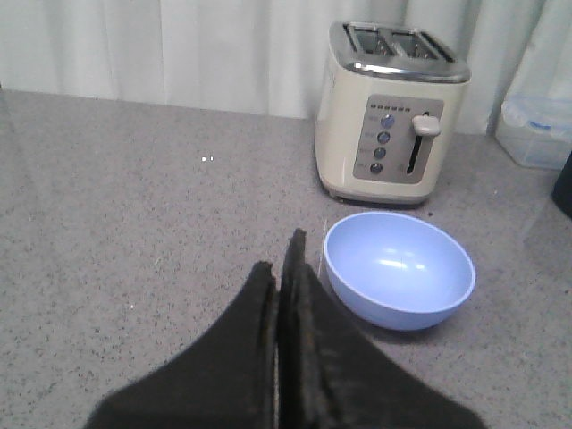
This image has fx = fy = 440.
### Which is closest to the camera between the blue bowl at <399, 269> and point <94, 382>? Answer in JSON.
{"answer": "point <94, 382>"}

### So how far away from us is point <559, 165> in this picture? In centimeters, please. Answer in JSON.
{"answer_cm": 67.6}

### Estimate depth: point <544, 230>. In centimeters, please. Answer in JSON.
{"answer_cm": 55.0}

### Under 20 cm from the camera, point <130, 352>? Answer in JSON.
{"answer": false}

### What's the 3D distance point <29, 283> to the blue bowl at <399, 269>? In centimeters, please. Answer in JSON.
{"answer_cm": 35.5}

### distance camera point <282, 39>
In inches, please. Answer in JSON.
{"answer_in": 27.6}

